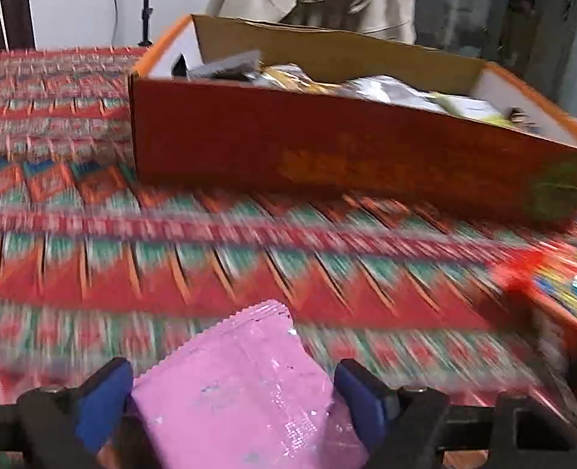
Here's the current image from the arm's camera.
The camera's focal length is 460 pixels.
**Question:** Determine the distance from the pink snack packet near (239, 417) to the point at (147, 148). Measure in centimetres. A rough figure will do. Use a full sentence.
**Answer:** The direct distance between the pink snack packet near (239, 417) and the point at (147, 148) works out to 18 cm.

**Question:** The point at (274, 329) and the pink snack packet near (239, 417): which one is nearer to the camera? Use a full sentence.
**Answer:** Of the point at (274, 329) and the pink snack packet near (239, 417), the shallower in depth is the pink snack packet near (239, 417).

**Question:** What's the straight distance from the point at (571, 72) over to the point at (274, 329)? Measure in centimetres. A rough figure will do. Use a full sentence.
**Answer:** The vector from the point at (571, 72) to the point at (274, 329) has a length of 255 cm.

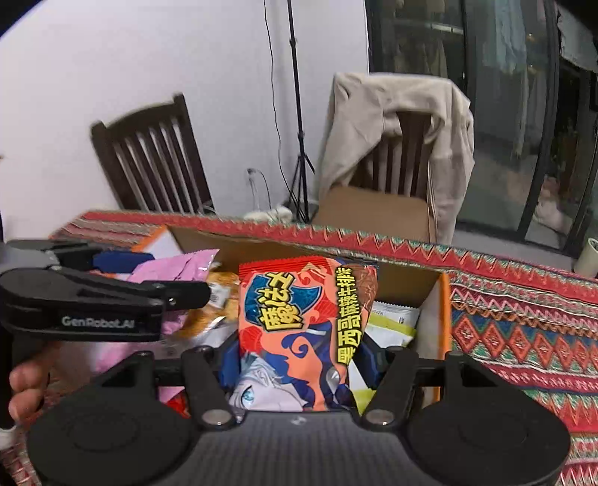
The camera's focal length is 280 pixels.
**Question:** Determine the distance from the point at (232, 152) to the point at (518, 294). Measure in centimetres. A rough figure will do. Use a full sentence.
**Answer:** The direct distance between the point at (232, 152) and the point at (518, 294) works out to 123 cm.

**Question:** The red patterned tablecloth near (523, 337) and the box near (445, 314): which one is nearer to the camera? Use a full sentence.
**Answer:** Of the red patterned tablecloth near (523, 337) and the box near (445, 314), the shallower in depth is the box.

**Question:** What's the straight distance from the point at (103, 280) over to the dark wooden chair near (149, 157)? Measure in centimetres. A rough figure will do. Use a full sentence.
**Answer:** The vector from the point at (103, 280) to the dark wooden chair near (149, 157) has a length of 83 cm.

